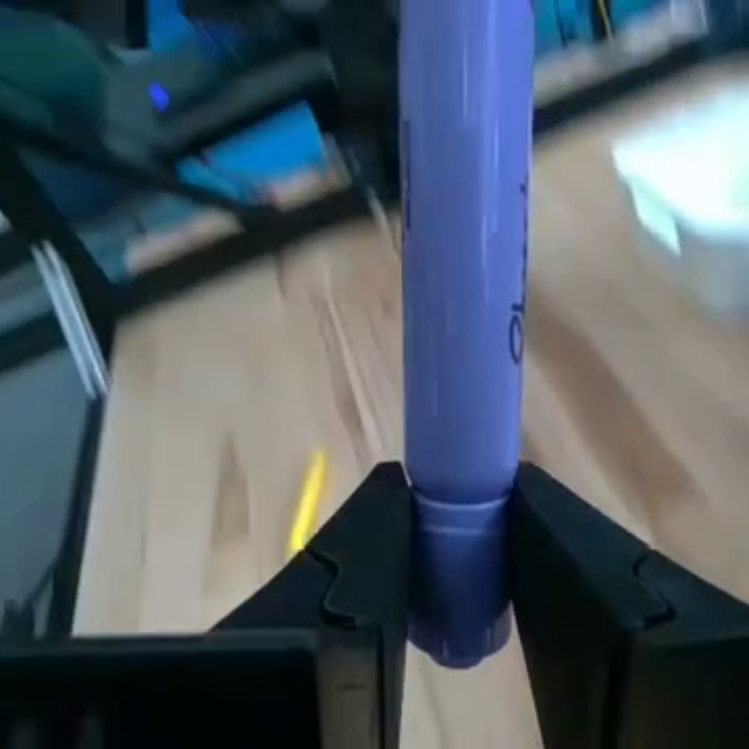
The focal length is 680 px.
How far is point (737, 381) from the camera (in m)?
0.424
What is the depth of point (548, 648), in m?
0.079
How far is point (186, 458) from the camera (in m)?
0.540
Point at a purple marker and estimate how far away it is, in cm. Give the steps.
Position in the image: (462, 273)
Edge pixels: (404, 333), (523, 333)
Size in the image = 523 - 404 = 119 px
Actual size ≈ 1.6 cm
Depth = focal length * actual size / size in the image = 680 * 1.6 / 119 = 9.1 cm
